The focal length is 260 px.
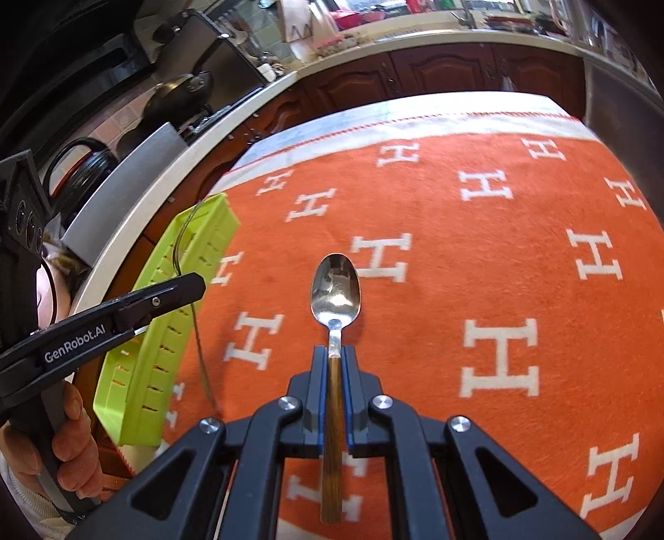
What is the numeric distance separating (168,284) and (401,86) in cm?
94.6

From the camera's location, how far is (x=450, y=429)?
0.062 meters

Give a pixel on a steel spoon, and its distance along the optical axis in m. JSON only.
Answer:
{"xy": [335, 291], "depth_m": 0.143}

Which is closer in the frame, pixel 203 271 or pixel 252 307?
pixel 252 307

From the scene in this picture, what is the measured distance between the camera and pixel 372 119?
34.5cm

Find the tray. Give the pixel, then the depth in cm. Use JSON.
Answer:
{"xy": [166, 332], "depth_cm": 19.9}

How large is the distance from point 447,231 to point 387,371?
11.0 cm

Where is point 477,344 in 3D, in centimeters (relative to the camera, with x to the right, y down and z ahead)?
(8.1, 3.2, 12.3)

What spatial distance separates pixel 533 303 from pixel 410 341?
0.270ft

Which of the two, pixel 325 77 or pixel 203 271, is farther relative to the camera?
pixel 325 77

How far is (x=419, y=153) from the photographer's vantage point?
0.239 metres

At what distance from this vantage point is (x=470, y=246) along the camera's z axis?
0.515 feet

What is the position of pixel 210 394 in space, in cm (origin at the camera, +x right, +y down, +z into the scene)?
(-10.0, 8.8, 17.7)

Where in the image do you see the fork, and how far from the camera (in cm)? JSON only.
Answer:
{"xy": [199, 341], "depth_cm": 21.5}

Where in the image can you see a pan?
[183,89]

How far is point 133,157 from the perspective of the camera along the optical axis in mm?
348

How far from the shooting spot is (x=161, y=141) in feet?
1.303

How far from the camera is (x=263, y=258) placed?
24.1 centimetres

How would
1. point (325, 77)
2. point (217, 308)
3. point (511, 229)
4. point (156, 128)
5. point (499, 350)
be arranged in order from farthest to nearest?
1. point (325, 77)
2. point (156, 128)
3. point (217, 308)
4. point (511, 229)
5. point (499, 350)

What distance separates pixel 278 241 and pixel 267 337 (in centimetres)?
10.3

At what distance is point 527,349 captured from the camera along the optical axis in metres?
0.107
